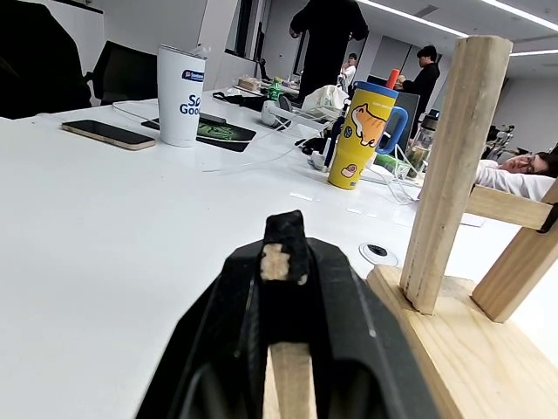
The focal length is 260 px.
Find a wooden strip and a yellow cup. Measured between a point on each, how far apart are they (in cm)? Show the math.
Wooden strip: at (481, 57), depth ~ 16.9 cm
Yellow cup: at (370, 111), depth ~ 51.6 cm
Gap across the image ~ 12.5 cm
Depth gap = 51.6 - 16.9 = 34.7 cm
Straight-line distance = sqrt(gap across the image**2 + depth gap**2) = sqrt(12.5**2 + 34.7**2) = 36.9 cm
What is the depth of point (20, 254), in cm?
21.6
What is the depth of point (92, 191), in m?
0.323
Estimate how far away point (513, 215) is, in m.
0.232
